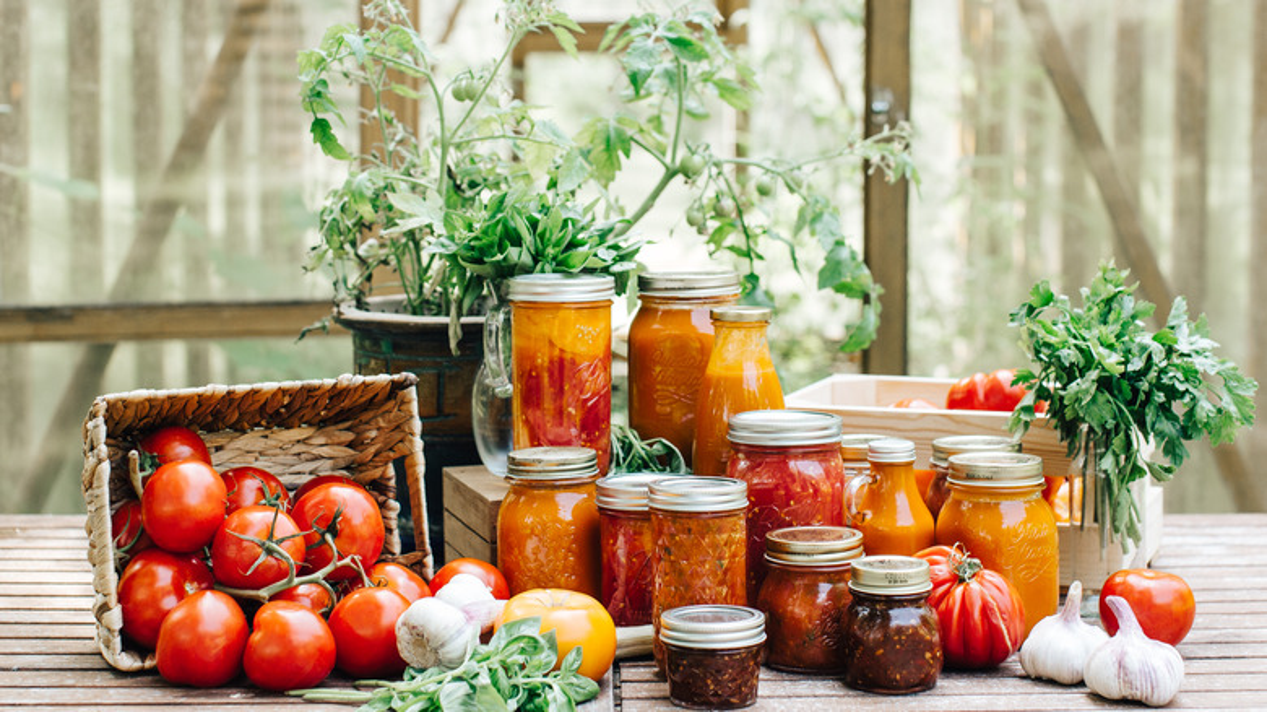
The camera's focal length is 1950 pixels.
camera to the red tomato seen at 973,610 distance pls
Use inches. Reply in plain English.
In camera coordinates, the red tomato seen at 973,610 has a depth of 60.7 inches.
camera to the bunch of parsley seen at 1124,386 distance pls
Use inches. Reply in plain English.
In camera coordinates, the bunch of parsley seen at 1124,386 has a depth of 64.6 inches.
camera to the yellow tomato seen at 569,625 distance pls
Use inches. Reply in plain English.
In camera coordinates, the yellow tomato seen at 569,625 has a depth of 59.4 inches.
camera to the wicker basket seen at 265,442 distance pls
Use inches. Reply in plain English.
In camera coordinates, the wicker basket seen at 265,442 has a depth of 67.9 inches.
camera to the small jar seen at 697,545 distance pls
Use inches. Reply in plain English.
In camera coordinates, the small jar seen at 697,545 has a depth of 60.0 inches.
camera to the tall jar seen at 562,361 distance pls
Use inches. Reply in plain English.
In camera coordinates, the tall jar seen at 562,361 has a depth of 66.7 inches.
